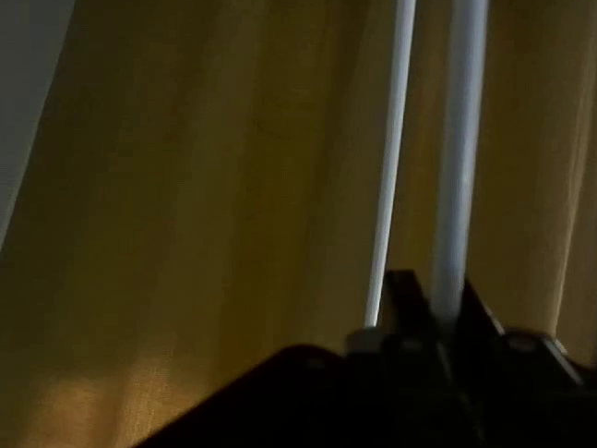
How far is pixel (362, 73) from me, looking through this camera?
1023 millimetres
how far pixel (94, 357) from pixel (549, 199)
690 millimetres
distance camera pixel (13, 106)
1181 millimetres
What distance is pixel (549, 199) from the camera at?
951 millimetres
